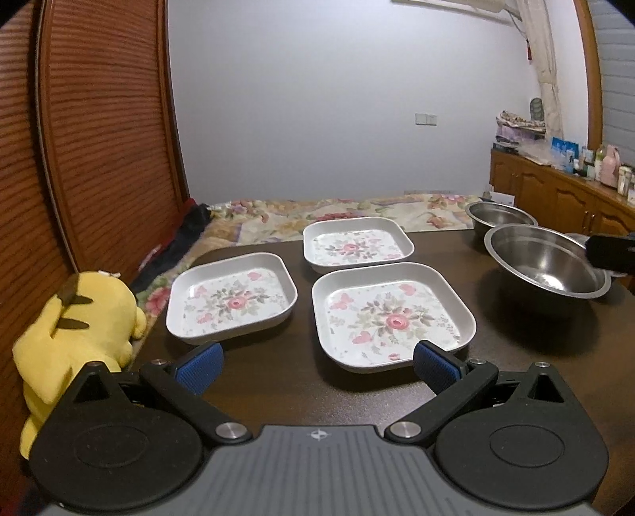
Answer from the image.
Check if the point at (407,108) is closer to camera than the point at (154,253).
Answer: No.
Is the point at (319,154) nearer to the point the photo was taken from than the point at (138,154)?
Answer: No.
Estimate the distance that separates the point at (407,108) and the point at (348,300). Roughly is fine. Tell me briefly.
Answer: Around 82 inches, point to point.
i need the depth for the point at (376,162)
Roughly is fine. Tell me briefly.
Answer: 83 inches from the camera.
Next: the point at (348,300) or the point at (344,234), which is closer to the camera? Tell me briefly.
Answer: Closer: the point at (348,300)
